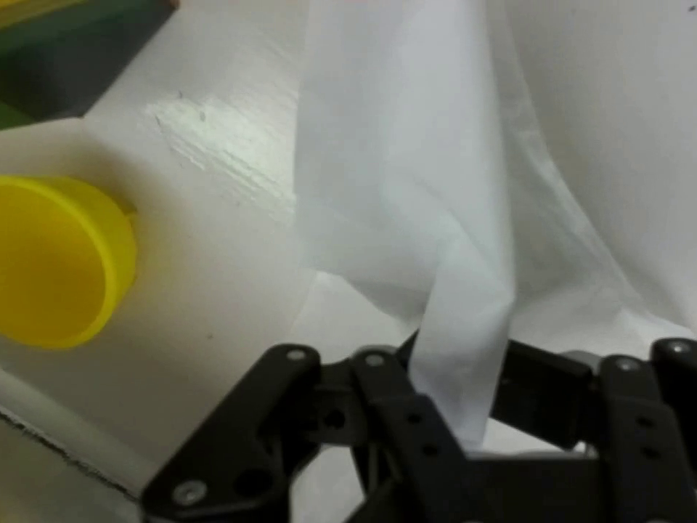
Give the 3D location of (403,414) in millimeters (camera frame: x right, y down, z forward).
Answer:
(10, 29, 99)

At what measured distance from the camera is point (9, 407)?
9.52 inches

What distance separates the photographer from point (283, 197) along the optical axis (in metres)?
0.19

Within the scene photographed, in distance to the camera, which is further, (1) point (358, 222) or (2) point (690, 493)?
(1) point (358, 222)

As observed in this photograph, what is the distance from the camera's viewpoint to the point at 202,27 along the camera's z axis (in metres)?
0.17

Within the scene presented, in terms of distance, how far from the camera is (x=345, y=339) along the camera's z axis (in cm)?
19.3

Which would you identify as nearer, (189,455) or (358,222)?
(189,455)

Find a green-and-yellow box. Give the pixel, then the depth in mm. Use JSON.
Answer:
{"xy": [35, 73], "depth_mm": 142}

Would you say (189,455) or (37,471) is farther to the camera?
(37,471)

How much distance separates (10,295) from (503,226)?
6.64 inches

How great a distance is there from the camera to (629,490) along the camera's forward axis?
76 mm

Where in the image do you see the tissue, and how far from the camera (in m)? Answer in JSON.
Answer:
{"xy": [395, 146], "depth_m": 0.158}

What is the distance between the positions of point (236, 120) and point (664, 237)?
0.15 meters

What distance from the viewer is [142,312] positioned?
21.6 cm

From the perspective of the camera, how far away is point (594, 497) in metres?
0.08

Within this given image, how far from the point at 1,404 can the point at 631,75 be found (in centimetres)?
28.1

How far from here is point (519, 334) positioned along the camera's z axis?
17.9 cm

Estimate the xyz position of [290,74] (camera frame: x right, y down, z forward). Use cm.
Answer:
(-1.9, -6.0, 17.2)

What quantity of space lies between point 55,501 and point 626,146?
0.873 feet
